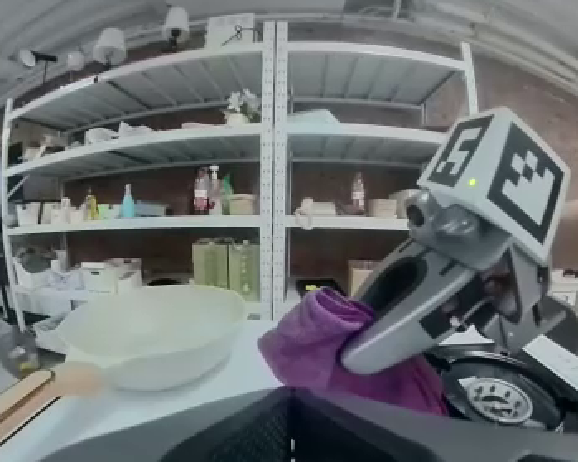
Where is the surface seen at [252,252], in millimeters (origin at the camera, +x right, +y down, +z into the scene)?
(-175, 102, 1195)

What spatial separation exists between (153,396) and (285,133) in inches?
43.64

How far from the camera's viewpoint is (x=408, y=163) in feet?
5.60

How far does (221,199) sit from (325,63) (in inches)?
36.19

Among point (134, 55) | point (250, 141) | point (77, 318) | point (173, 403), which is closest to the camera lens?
point (173, 403)

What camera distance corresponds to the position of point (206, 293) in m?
0.50

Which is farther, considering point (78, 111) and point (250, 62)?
point (78, 111)

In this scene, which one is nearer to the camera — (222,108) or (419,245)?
(419,245)

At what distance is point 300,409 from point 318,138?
50.99 inches

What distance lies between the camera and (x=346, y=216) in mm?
1190

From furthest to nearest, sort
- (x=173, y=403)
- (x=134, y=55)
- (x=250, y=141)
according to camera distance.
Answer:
1. (x=134, y=55)
2. (x=250, y=141)
3. (x=173, y=403)

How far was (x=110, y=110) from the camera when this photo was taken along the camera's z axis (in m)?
1.59

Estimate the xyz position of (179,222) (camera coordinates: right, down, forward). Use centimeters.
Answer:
(-52.8, -4.9, 116.4)

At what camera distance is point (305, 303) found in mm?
165

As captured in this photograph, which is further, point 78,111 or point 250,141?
point 78,111

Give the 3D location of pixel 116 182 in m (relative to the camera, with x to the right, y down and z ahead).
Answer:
(-1.391, -0.429, 1.819)

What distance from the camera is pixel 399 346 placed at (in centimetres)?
13.8

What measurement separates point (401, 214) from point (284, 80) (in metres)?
0.88

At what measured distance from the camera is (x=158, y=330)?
0.45 metres

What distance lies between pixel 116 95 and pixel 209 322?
1712 mm

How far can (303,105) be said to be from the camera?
5.758 feet

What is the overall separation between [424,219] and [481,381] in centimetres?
19.0

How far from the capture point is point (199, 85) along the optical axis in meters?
1.46
